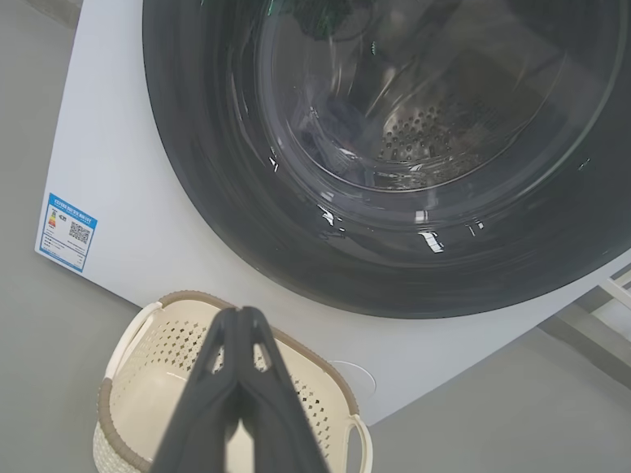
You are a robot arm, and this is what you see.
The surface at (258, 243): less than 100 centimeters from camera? yes
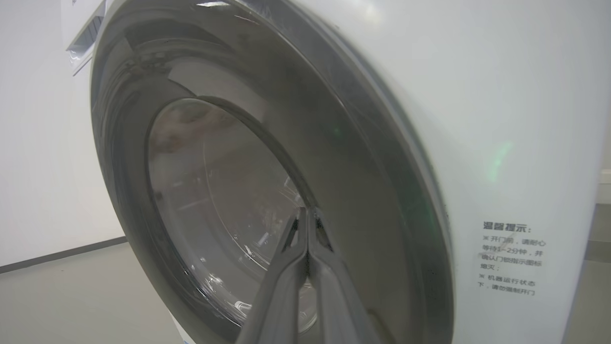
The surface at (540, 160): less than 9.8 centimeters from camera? no
